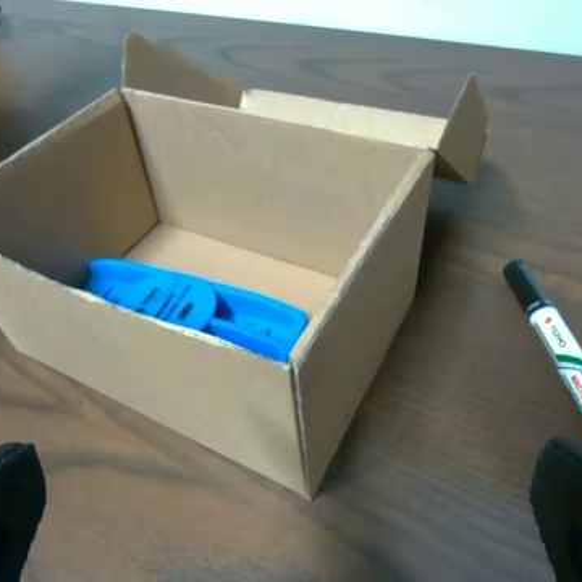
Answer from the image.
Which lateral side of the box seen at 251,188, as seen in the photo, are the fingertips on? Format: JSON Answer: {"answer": "right"}
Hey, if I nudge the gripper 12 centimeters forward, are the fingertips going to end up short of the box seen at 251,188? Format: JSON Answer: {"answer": true}
